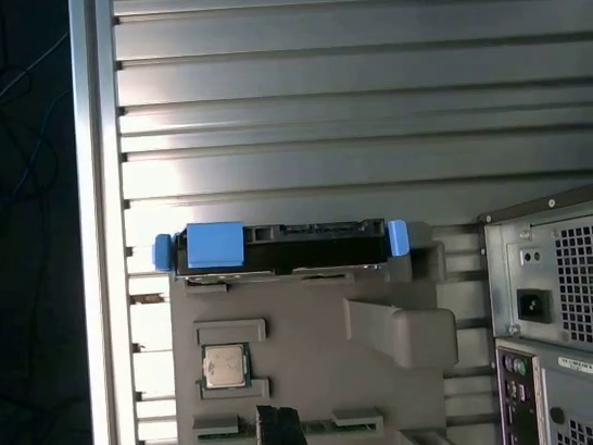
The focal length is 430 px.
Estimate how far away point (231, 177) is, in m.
0.36
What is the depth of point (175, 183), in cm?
36.1
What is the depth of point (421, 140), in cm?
36.5
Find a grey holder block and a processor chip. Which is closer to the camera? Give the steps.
Grey holder block: at (417, 337), depth ≈ 21.2 cm
Processor chip: at (225, 365), depth ≈ 33.9 cm
Depths: 21.2 < 33.9
Closer to the camera: grey holder block
